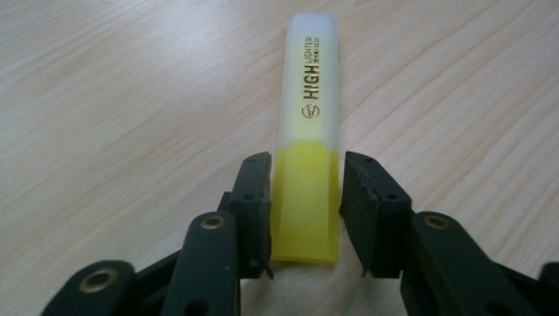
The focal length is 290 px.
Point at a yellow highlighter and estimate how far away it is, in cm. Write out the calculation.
Location: (307, 141)
Endpoints: (279, 137), (338, 139)
Apparent span = √((338 − 279)² + (139 − 137)²) = 59 px
True span ≈ 2.3 cm
Distance = focal length × true span / apparent span = 290 × 2.3 / 59 = 11.3 cm
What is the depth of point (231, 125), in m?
0.128
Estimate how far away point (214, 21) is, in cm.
16.0
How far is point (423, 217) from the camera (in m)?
0.070
